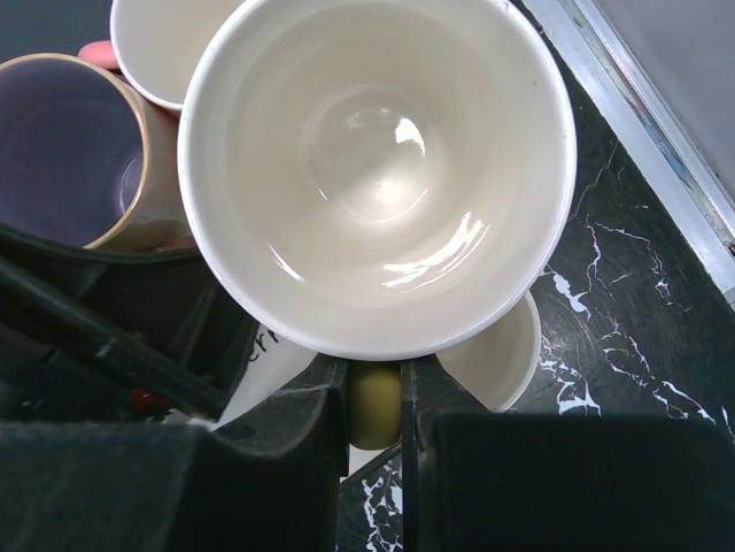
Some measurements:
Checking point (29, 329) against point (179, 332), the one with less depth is point (29, 329).
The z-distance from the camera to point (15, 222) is 0.232m.
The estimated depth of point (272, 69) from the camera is 0.119m.
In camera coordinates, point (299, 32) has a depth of 0.115m.
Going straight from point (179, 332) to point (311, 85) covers 0.105m.
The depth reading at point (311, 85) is 0.129m.
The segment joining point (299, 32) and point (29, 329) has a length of 0.118m.
